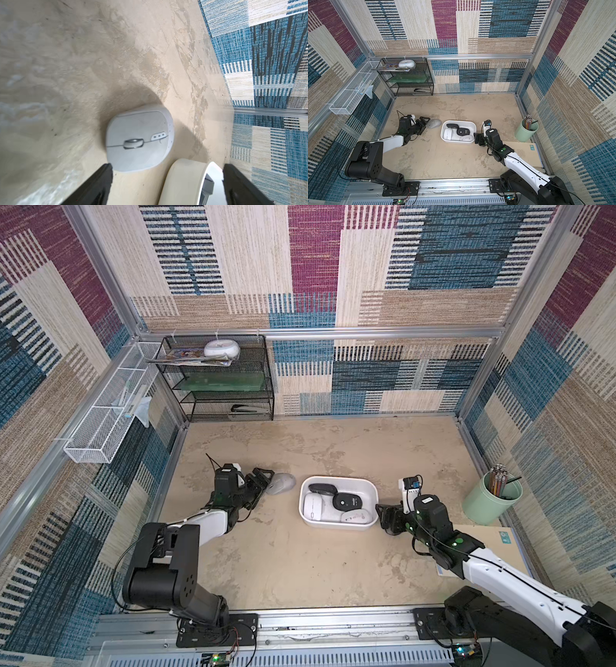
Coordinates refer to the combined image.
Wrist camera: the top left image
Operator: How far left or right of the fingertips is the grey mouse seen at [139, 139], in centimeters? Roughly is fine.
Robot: 3 cm left
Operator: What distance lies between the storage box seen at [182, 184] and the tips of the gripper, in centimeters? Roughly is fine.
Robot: 11 cm
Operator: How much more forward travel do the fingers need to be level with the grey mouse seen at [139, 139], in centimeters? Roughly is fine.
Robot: 3 cm
